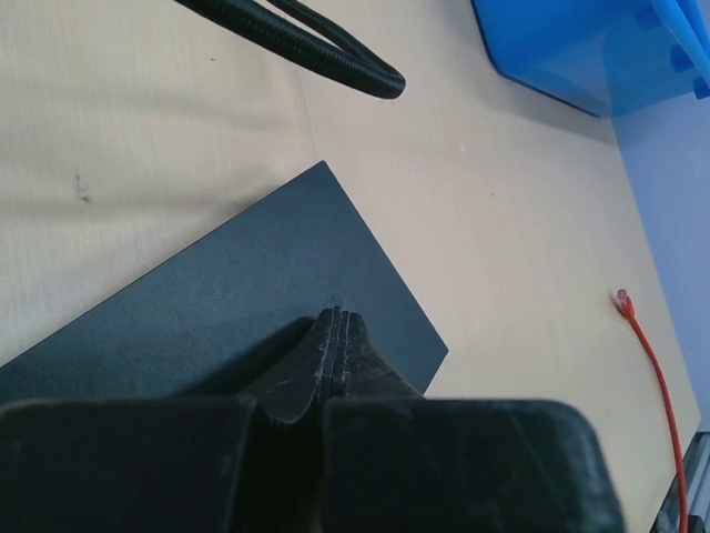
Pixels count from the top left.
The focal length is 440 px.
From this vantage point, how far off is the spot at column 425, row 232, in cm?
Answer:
24.6 cm
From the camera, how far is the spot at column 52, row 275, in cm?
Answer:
12.0 cm
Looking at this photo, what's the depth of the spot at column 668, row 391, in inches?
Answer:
20.1 in
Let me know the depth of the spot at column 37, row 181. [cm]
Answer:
12.2 cm
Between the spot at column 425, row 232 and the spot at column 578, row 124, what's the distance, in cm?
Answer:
37.5 cm
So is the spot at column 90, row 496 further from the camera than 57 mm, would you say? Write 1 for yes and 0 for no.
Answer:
0
